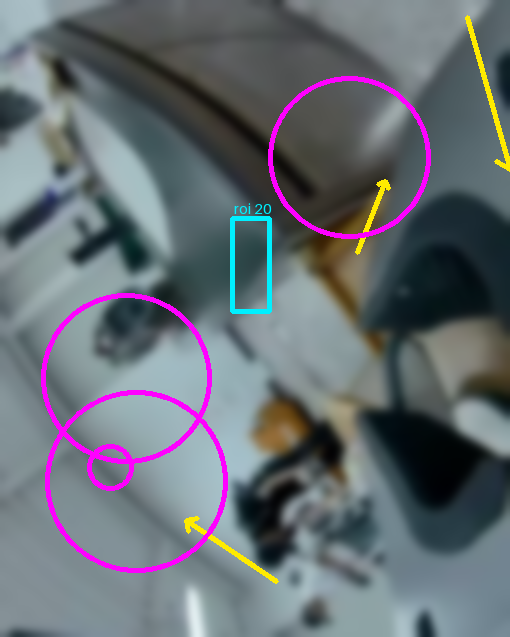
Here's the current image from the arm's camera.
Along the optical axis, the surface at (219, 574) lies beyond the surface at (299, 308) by sixty-nine centimetres.
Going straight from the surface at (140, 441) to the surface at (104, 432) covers forty-nine centimetres.
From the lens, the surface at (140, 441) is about two hundred sixty-five centimetres away.
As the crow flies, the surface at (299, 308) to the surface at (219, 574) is four hundred seventeen centimetres.
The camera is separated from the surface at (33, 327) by two hundred sixty-seven centimetres.
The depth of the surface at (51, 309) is two hundred seventy-nine centimetres.
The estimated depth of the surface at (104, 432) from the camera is two hundred fifty-six centimetres.
